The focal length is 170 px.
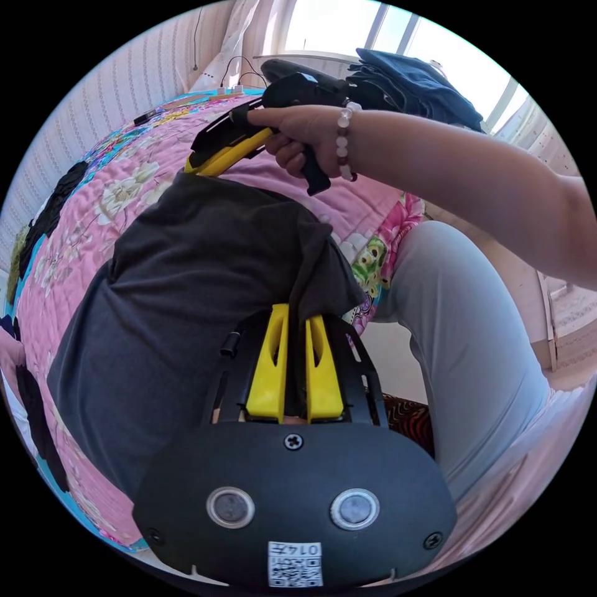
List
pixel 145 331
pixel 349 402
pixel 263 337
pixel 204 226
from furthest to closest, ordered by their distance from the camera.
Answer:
pixel 204 226 → pixel 145 331 → pixel 263 337 → pixel 349 402

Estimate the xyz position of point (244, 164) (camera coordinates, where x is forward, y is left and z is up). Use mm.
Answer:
(206, 85, 212)

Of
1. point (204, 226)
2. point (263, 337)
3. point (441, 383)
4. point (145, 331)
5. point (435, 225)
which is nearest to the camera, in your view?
point (263, 337)

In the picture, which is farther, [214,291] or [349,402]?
[214,291]

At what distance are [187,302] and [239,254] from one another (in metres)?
0.063

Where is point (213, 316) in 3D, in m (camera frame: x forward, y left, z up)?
(0.135, 0.073, -0.010)

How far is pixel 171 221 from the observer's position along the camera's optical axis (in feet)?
0.474

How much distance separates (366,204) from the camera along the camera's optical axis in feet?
0.727

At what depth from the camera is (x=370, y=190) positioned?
0.233m

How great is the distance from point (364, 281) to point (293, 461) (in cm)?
21.1

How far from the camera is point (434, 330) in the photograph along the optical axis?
19.9cm

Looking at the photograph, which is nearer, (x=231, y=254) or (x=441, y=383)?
(x=231, y=254)

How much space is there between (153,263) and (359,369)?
19.5 cm

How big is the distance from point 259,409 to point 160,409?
12.4 centimetres

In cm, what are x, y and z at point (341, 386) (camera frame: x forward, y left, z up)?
(7.0, -1.8, -3.5)

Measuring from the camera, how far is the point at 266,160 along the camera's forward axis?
214 mm

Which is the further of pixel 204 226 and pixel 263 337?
pixel 204 226

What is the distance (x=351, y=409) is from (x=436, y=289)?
227 mm

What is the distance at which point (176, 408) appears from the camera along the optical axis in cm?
11.0

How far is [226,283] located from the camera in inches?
5.56

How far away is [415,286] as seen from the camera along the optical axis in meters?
0.234

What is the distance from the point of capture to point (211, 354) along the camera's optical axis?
0.131m

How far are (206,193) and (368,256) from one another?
21.0cm
